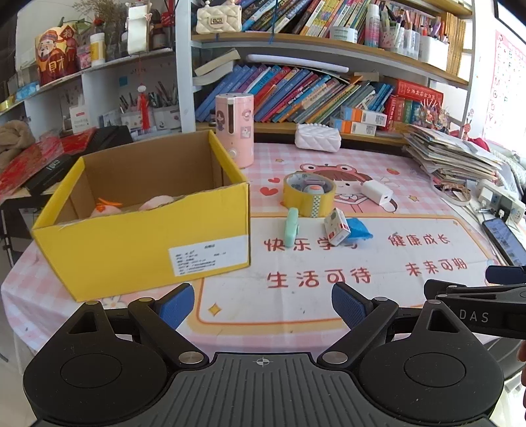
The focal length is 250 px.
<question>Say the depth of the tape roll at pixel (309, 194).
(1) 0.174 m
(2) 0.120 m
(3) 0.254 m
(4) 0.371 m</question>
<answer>4</answer>
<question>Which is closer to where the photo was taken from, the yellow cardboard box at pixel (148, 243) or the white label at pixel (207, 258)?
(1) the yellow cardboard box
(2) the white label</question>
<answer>1</answer>
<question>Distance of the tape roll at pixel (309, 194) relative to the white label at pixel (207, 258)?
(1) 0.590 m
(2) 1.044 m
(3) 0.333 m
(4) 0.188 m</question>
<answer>4</answer>
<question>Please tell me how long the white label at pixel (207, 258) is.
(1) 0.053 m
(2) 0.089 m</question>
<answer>2</answer>
